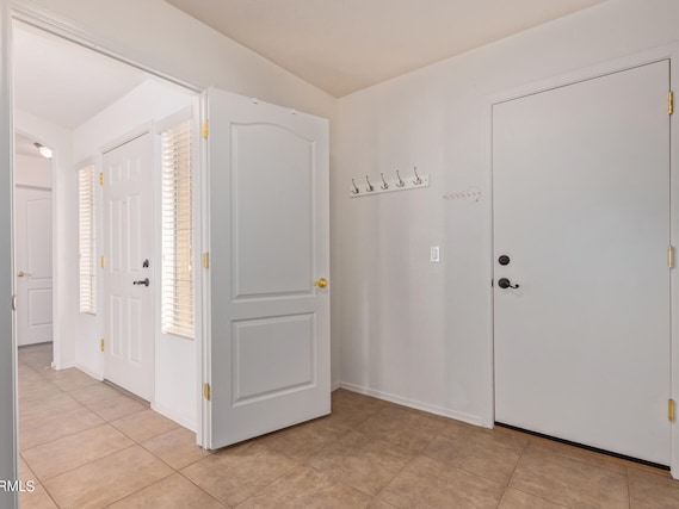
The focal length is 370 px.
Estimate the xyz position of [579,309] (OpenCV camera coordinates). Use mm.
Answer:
(1401, 321, 2182)

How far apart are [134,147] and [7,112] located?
1.62m

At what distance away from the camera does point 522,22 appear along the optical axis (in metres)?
2.24

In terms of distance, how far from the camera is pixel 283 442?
2.29 metres

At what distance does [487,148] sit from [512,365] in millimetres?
1433

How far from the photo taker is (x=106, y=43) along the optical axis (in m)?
1.75

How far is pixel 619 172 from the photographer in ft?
6.74

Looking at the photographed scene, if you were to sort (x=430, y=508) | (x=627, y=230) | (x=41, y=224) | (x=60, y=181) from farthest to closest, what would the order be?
(x=41, y=224)
(x=60, y=181)
(x=627, y=230)
(x=430, y=508)

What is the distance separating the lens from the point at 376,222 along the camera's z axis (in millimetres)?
3043

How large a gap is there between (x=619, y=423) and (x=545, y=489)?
0.62 metres

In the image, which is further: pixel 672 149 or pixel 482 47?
pixel 482 47

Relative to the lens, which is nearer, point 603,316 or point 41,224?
point 603,316

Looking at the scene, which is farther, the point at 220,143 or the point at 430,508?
the point at 220,143

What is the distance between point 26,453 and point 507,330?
3048mm

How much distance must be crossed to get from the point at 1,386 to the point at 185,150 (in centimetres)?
171

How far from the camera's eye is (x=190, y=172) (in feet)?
8.22

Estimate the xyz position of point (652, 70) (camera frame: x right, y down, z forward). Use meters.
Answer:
(1.65, -0.97, 1.97)

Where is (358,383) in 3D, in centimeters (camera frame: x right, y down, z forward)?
(16, 111, 317)

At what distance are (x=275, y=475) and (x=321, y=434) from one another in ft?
1.69

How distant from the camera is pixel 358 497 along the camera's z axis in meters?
1.77

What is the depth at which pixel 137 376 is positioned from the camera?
9.77ft

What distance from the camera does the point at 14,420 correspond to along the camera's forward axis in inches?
57.4

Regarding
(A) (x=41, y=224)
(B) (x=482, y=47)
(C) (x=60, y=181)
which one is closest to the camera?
(B) (x=482, y=47)
